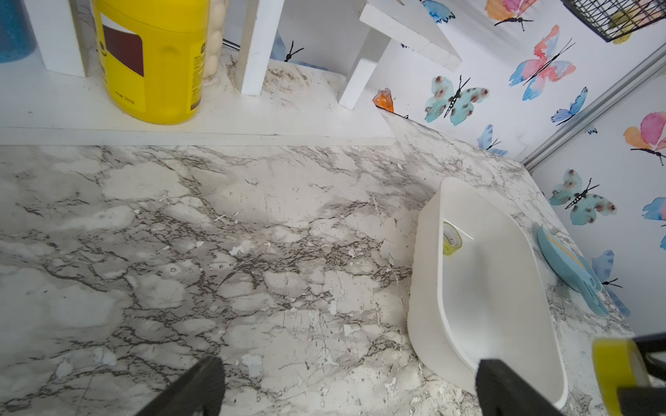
Q1. Guess how far point (307, 215) is from the lens. A rough figure will do. Spell it out.
A1. Thirty centimetres.

Q2. Now determine: point (205, 269) or point (400, 143), which is farther from the camera?
A2. Point (400, 143).

Q3. Point (89, 306) vs point (178, 142), which is nearer the lens?
A3. Point (89, 306).

Q4. Which object lies further away from the lens, point (434, 106) or point (335, 241)?
A4. Point (434, 106).

Q5. Could you tell me how far apart point (400, 143) and point (89, 306) really are? A rough figure will do. Spell it out.
A5. Forty-four centimetres.

